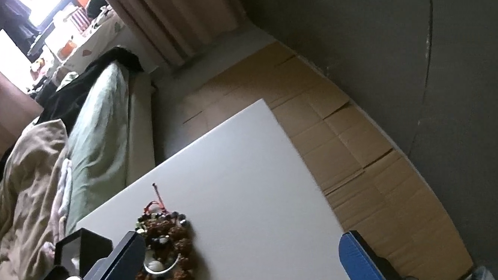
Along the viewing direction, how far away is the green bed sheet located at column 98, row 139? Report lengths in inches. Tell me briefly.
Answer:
The depth is 25 inches.
